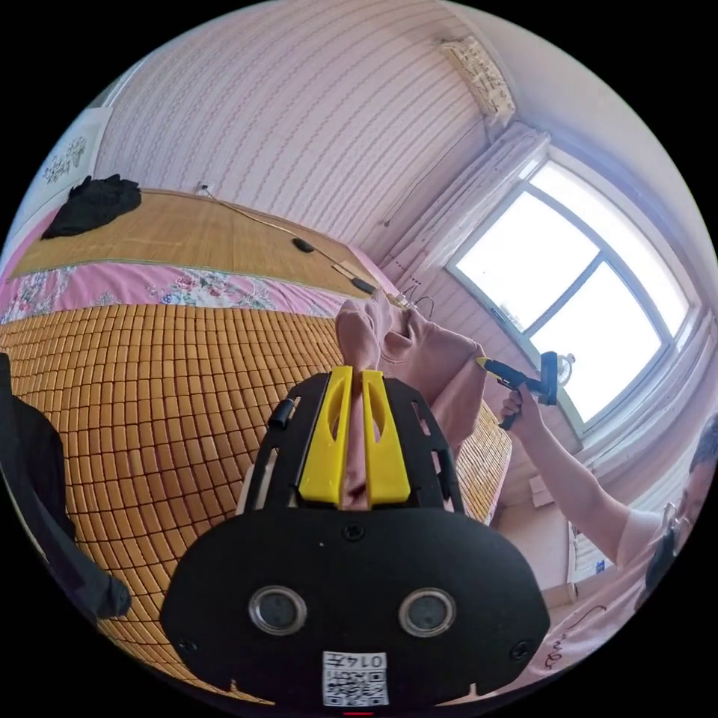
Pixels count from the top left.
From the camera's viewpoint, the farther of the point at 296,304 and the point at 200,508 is the point at 296,304.
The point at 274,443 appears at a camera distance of 0.07m.
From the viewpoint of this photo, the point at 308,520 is 0.05m away.
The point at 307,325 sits 0.63m from the camera.
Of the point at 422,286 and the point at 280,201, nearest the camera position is the point at 280,201.
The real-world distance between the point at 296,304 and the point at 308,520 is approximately 0.70m.
